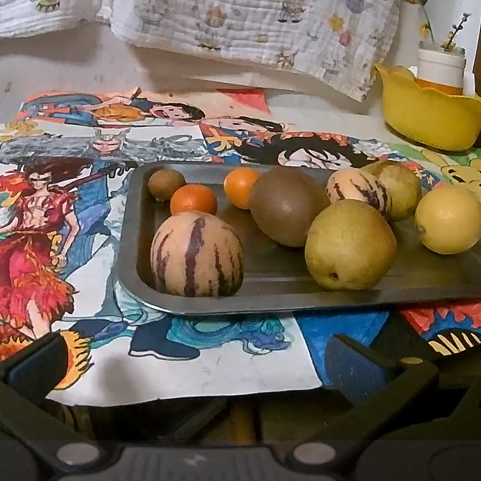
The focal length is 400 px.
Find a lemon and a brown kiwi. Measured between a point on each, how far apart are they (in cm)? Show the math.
Lemon: pixel (449, 219), depth ≈ 25.9 cm
Brown kiwi: pixel (284, 206), depth ≈ 25.8 cm
Offset in the image plane ≈ 13.3 cm
Depth offset = 25.9 - 25.8 = 0.1 cm
Straight-line distance = √(offset in the image plane² + depth offset²) = √(13.3² + 0.1²) = 13.3 cm
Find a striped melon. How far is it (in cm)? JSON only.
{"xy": [197, 255], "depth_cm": 20.0}
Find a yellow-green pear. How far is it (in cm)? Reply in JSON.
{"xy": [349, 244], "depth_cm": 20.5}
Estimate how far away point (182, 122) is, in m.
0.522
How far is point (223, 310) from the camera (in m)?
0.197
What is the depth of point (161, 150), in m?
0.418
